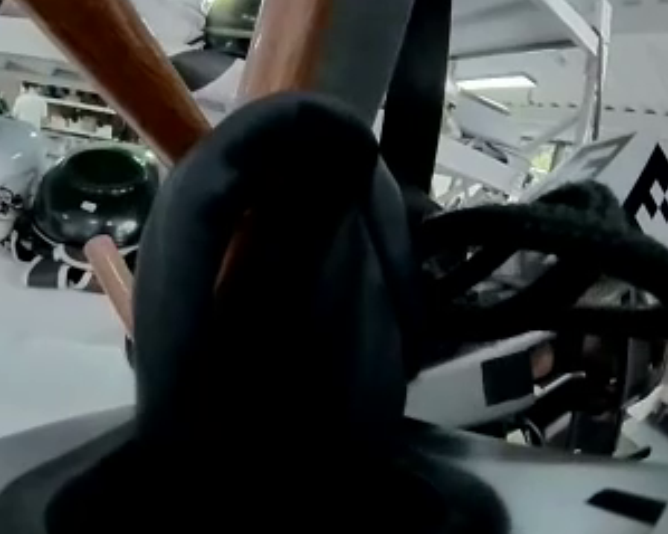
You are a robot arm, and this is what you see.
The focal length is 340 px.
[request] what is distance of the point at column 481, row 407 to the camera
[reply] 11.7cm
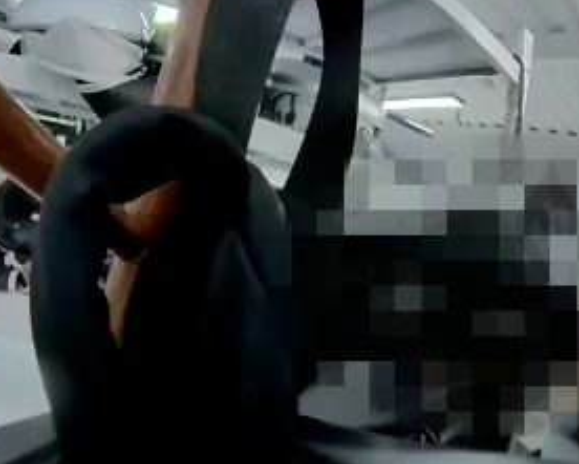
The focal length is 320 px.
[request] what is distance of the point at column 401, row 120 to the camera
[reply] 97.5cm
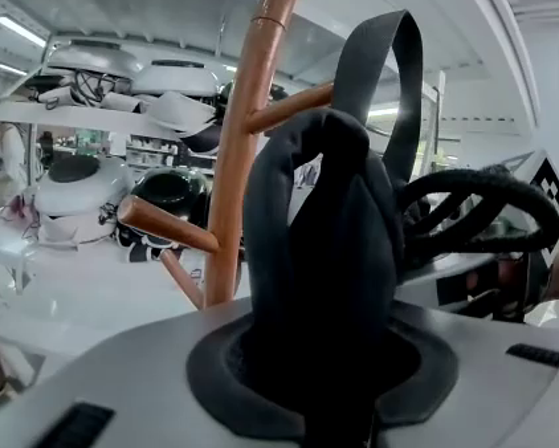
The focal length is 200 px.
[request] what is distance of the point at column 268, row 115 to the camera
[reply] 14.1cm
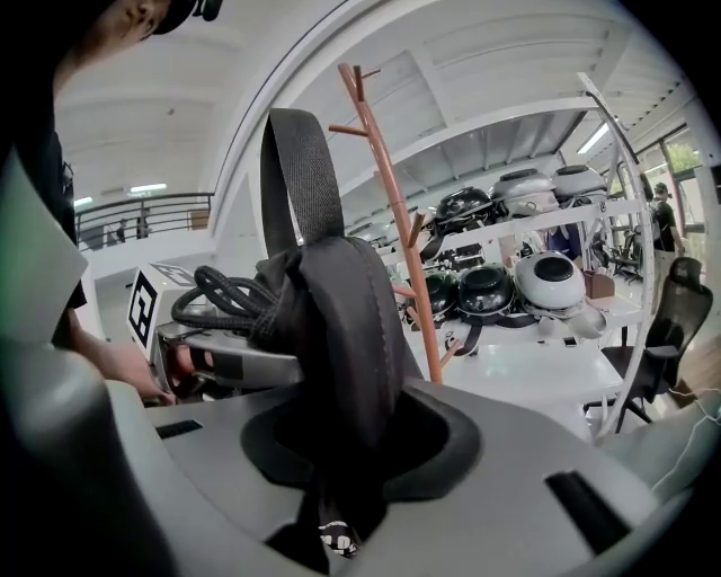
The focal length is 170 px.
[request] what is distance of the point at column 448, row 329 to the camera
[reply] 81.7cm
